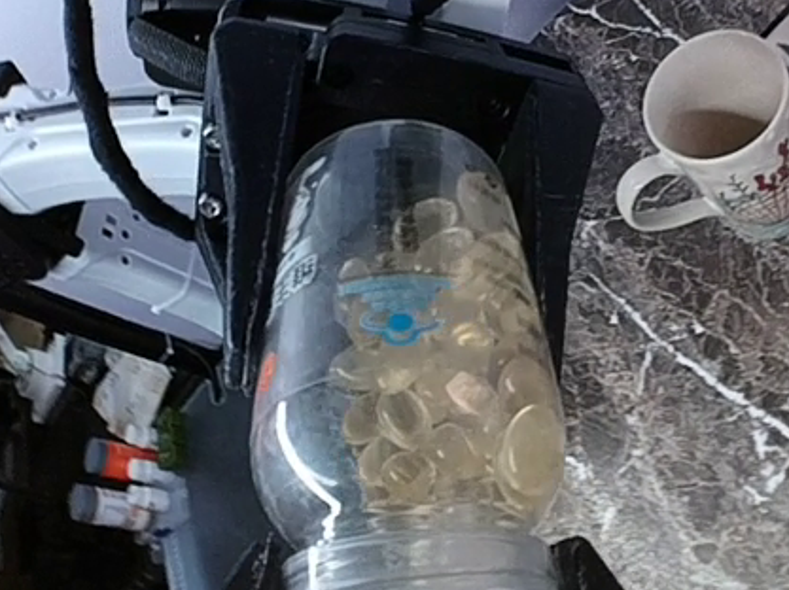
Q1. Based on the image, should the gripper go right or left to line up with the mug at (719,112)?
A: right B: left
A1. A

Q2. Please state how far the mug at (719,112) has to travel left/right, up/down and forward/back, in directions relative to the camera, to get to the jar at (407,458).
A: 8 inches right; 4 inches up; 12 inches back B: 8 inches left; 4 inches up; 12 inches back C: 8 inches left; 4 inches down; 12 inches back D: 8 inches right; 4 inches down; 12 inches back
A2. C

